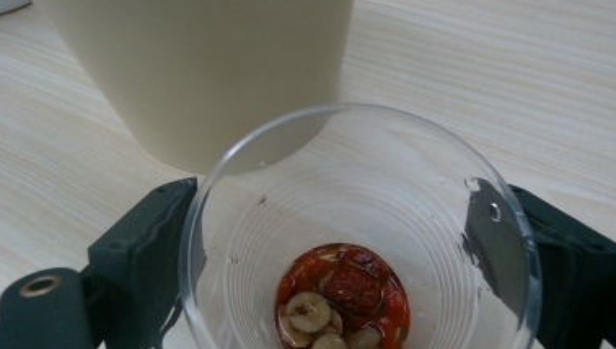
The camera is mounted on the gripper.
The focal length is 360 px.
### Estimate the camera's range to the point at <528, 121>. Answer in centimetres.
Looking through the camera, the point at <528, 121> is about 20.5 centimetres away.

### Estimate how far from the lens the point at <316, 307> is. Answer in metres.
The depth of the point at <316, 307> is 0.102 metres.

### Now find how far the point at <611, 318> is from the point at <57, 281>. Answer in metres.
The estimated distance from the point at <611, 318> to the point at <57, 281> is 0.098 metres.

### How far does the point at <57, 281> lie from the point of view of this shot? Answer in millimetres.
The camera is separated from the point at <57, 281> by 60 millimetres.

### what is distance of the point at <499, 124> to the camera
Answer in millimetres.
Seen from the camera, the point at <499, 124> lies at a depth of 204 millimetres.

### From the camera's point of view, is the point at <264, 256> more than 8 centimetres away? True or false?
True.

